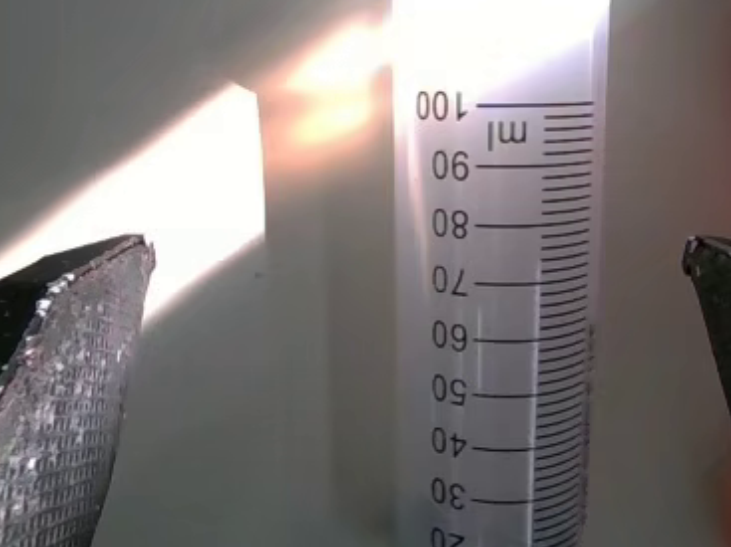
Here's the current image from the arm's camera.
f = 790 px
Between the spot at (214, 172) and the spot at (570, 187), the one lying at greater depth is the spot at (214, 172).
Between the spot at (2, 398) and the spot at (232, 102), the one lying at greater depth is the spot at (232, 102).
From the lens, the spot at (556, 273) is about 133 mm away.
